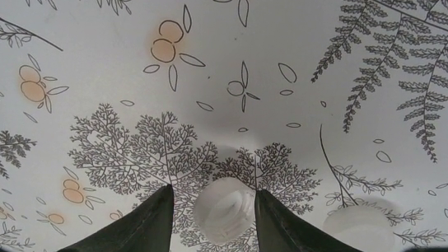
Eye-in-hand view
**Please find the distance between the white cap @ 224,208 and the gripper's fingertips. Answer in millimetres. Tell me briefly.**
It measures 12 mm.

